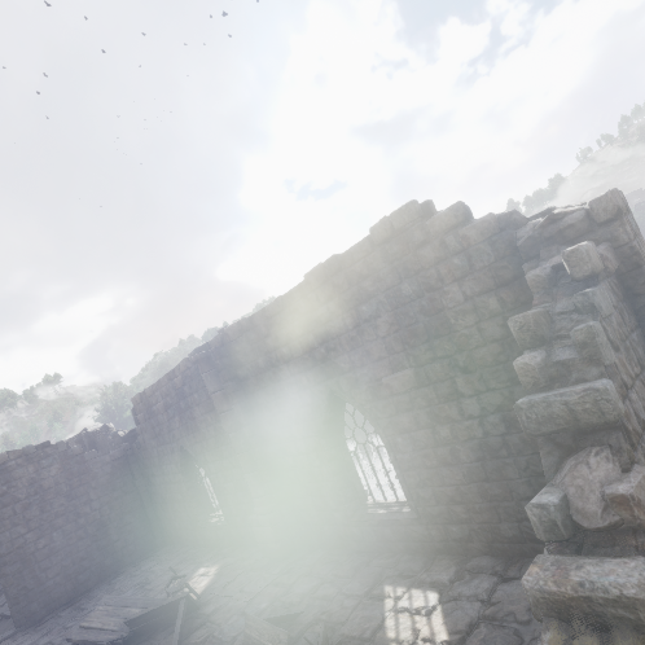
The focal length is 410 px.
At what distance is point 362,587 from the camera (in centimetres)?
865

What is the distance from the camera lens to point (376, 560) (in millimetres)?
9632

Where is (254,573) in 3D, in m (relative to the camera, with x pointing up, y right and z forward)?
(-7.31, -1.98, 11.33)

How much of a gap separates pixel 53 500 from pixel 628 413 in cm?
1971

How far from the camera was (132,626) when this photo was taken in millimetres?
9874

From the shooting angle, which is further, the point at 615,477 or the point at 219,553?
the point at 219,553

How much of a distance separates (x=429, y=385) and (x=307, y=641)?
5203 mm

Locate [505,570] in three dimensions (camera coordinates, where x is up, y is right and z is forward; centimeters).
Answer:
(-462, 338, 754)

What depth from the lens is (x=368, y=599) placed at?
8.13 m

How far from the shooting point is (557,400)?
159 inches

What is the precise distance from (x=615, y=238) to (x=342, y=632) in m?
7.93

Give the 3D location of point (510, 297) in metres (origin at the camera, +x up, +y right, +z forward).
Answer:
(0.38, 3.14, 7.27)

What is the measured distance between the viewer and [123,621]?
10331 millimetres

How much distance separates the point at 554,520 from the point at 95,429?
924 inches

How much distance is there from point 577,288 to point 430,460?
4688 millimetres

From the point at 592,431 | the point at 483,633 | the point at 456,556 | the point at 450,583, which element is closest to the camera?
the point at 592,431

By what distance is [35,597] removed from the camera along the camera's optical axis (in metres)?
14.5

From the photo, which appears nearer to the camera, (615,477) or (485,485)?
(615,477)

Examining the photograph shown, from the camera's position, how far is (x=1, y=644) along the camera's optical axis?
13176mm

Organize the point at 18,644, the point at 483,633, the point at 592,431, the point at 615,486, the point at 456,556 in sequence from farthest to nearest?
1. the point at 18,644
2. the point at 456,556
3. the point at 483,633
4. the point at 592,431
5. the point at 615,486

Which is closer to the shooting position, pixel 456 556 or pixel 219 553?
pixel 456 556

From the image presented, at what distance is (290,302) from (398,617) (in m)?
7.03

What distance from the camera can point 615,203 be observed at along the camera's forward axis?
5.99 metres
